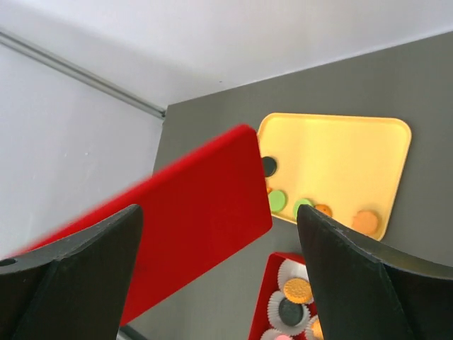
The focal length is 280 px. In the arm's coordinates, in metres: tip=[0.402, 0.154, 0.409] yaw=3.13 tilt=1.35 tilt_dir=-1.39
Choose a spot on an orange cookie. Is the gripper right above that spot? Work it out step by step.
Orange cookie: pixel (365, 222)
Spot straight below the gripper: (384, 261)
Gap right in the image ≈ -0.013 m
Gap up in the image ≈ 0.060 m
Image right, in the arm's axes = (cos(yaw), sin(yaw)) = (cos(3.13), sin(3.13)) = (-1.000, 0.012)
Image up, in the arm's axes = (-sin(yaw), cos(yaw)) = (-0.012, -1.000)
Move = gap right × image right + gap up × image up = -0.013 × (-1.000, 0.012) + 0.060 × (-0.012, -1.000) = (0.012, -0.060) m
Goal = tip + move = (0.402, 0.154) + (0.012, -0.060) = (0.414, 0.094) m
Distance to move = √(0.012² + (-0.060)²) = 0.061 m
Lined up (within 0.02 m)? 0.061 ≥ 0.02, so no
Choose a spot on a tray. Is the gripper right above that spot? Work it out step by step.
Tray: pixel (342, 162)
Spot straight below the gripper: (384, 261)
Gap right in the image ≈ -0.034 m
Gap up in the image ≈ 0.177 m
Image right, in the arm's axes = (cos(yaw), sin(yaw)) = (cos(3.13), sin(3.13)) = (-1.000, 0.012)
Image up, in the arm's axes = (-sin(yaw), cos(yaw)) = (-0.012, -1.000)
Move = gap right × image right + gap up × image up = -0.034 × (-1.000, 0.012) + 0.177 × (-0.012, -1.000) = (0.032, -0.177) m
Goal = tip + move = (0.402, 0.154) + (0.032, -0.177) = (0.434, -0.023) m
Distance to move = √(0.032² + (-0.177)²) = 0.180 m
Lined up (within 0.02 m)? 0.180 ≥ 0.02, so no
